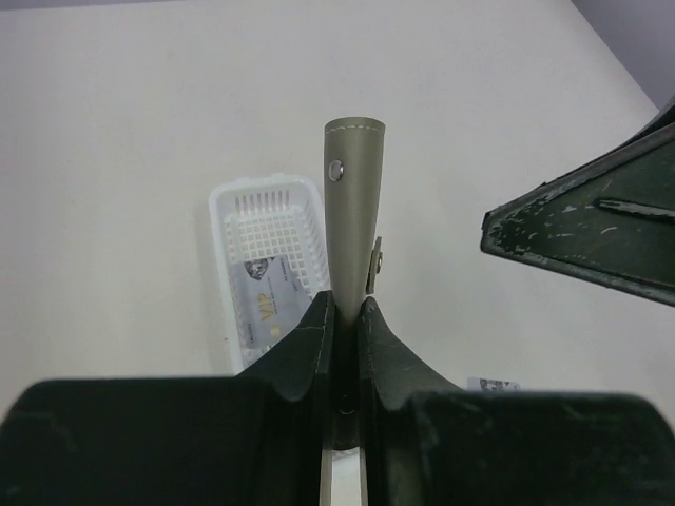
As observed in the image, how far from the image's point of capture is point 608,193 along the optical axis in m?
0.121

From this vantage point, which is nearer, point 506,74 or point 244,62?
point 244,62

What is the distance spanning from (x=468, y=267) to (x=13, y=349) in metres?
0.435

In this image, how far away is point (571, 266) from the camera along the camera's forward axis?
0.125 m

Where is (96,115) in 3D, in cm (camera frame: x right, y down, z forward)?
(-27.8, -15.6, 46.1)

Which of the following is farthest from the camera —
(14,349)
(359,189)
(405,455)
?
(14,349)

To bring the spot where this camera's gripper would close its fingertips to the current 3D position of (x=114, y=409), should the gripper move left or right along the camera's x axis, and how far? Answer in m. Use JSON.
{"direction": "left", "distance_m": 0.019}

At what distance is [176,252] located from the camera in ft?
1.329

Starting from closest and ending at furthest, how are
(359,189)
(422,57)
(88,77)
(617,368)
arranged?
(359,189)
(617,368)
(88,77)
(422,57)

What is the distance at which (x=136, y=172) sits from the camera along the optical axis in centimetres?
43.7

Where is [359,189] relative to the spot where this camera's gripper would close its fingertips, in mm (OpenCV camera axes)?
(4, -38, -27)

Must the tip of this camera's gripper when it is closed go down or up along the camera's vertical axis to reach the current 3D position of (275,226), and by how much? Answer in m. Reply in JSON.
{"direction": "up", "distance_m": 0.048}

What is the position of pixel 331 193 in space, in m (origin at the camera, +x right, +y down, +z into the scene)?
(-0.003, -0.018, 0.124)

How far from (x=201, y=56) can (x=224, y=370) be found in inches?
15.71

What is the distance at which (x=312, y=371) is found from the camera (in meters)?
0.080

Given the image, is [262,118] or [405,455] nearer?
[405,455]

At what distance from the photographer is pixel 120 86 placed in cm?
48.4

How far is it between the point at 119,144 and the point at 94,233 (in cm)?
11.1

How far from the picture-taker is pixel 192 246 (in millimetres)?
411

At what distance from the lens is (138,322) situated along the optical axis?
0.371m

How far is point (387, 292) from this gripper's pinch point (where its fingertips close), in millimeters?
277

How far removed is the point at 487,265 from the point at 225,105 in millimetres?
360

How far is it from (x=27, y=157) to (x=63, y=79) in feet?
0.377

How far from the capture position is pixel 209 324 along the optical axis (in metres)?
0.379

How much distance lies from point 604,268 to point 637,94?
27.11 inches

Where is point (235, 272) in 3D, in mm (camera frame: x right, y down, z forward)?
(-104, 18, 399)

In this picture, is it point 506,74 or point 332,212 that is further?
point 506,74
